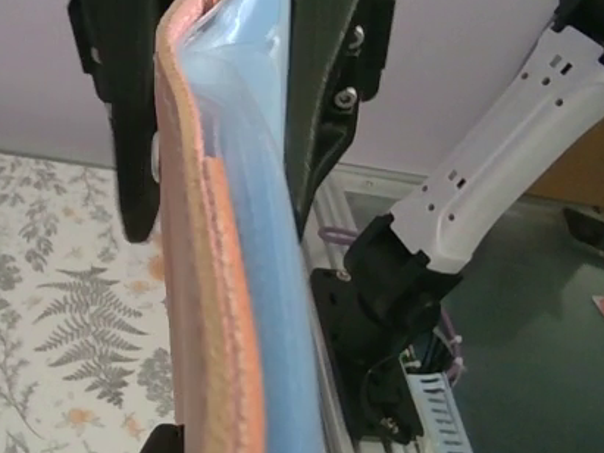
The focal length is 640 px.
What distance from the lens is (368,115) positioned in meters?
0.85

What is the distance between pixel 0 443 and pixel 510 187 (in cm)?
43.0

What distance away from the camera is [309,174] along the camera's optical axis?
0.507ft

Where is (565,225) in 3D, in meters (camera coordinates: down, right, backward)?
(-0.001, 0.362, -0.958)

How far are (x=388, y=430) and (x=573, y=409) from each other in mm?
229

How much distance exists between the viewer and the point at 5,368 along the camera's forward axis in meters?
0.49

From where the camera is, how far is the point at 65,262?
23.48 inches

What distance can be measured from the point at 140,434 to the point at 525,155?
0.36 metres

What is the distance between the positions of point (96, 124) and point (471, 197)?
48.1cm

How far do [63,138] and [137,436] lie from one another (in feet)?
1.41

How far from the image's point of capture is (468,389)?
2.164 ft

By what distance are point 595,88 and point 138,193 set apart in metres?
0.39

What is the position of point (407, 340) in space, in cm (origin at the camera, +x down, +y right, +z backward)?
(10.0, 9.0, -58.0)

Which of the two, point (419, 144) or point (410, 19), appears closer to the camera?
point (410, 19)

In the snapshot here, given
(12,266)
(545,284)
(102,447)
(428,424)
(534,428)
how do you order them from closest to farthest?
1. (102,447)
2. (12,266)
3. (428,424)
4. (534,428)
5. (545,284)

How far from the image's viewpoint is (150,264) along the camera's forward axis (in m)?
0.64

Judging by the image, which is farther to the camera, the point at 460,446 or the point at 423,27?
the point at 423,27

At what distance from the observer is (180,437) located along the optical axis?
0.09 m

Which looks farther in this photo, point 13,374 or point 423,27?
point 423,27

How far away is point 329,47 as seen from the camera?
0.16 meters

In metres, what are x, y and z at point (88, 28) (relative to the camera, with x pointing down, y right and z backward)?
(-0.052, -0.056, -0.161)

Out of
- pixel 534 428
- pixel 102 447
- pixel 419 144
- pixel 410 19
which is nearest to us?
pixel 102 447

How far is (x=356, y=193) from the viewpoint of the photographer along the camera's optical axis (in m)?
0.86
